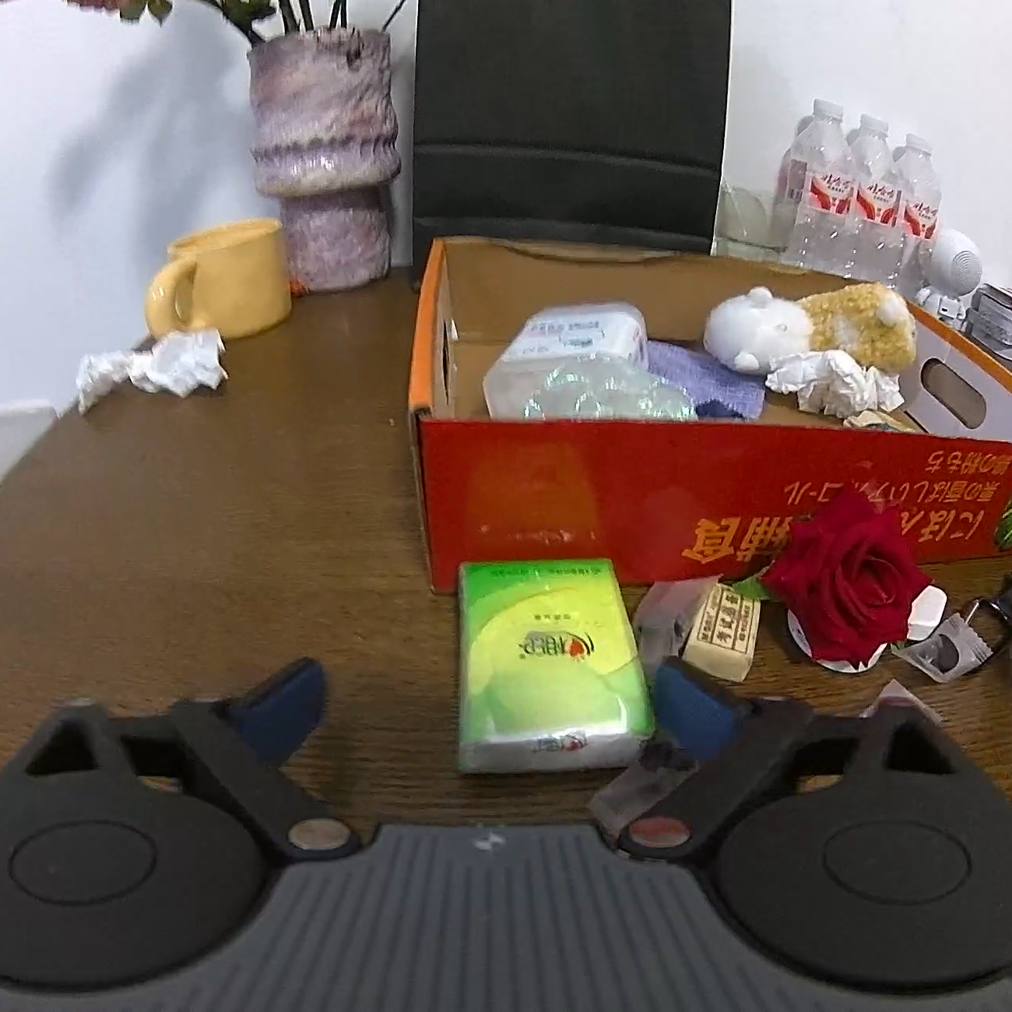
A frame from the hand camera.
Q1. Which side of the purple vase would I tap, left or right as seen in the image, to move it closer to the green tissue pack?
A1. Left.

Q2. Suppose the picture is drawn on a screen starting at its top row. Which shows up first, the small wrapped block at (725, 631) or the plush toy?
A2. The plush toy.

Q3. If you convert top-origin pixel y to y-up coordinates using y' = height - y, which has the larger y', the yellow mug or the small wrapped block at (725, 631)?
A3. The yellow mug.

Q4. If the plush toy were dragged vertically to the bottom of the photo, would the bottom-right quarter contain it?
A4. Yes.

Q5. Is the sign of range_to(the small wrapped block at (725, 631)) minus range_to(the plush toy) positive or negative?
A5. Negative.

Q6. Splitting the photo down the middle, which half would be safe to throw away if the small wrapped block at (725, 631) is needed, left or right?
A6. Left.

